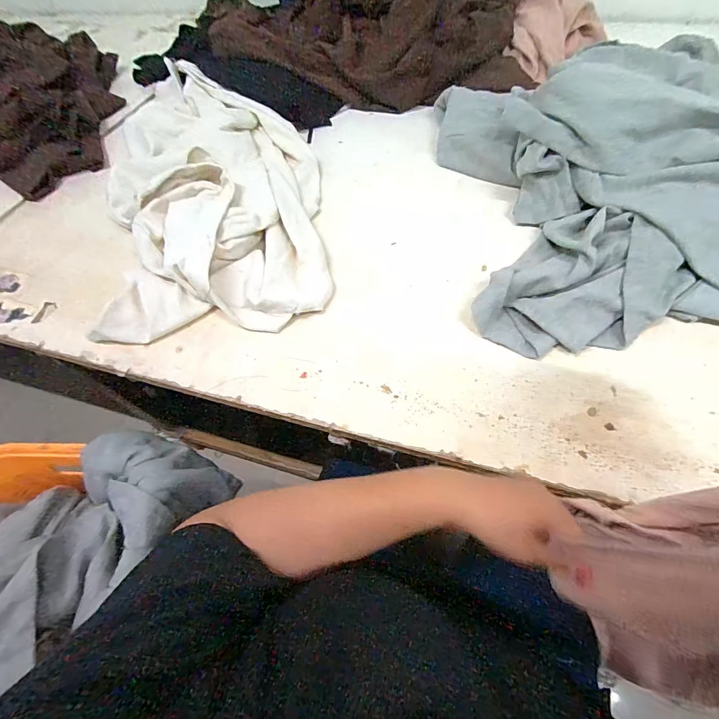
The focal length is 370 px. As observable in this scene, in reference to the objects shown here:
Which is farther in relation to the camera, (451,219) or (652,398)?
(451,219)

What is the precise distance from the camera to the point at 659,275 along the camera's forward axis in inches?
16.66

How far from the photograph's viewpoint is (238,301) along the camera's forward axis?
49.5 centimetres

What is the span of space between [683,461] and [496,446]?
17.5 centimetres

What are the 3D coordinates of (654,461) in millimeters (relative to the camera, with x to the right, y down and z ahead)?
(288, 100, 352)

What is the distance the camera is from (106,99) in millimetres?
838

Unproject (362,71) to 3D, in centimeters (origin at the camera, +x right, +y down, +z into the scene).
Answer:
(0.8, -59.9, 77.0)

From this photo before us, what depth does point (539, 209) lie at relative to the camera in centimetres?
52.2

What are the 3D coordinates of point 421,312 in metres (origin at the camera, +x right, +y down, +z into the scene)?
(0.083, -0.062, 0.486)

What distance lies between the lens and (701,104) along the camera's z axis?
428mm

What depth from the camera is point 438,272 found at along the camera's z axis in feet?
1.686

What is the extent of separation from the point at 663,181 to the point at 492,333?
28.1cm

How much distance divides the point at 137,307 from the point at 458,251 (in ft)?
1.453

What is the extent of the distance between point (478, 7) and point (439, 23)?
10.5 centimetres

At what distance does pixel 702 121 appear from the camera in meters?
0.436

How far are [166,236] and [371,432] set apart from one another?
14.96 inches

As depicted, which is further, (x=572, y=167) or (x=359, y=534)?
(x=572, y=167)

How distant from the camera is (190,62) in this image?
2.481ft

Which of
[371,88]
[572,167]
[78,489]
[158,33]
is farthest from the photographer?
[158,33]

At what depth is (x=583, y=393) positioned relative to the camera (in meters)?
0.395

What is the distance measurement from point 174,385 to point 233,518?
221mm

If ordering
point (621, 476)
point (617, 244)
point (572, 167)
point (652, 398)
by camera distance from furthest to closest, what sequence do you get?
point (572, 167) > point (617, 244) > point (652, 398) > point (621, 476)

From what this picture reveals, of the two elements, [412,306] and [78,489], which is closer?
[412,306]
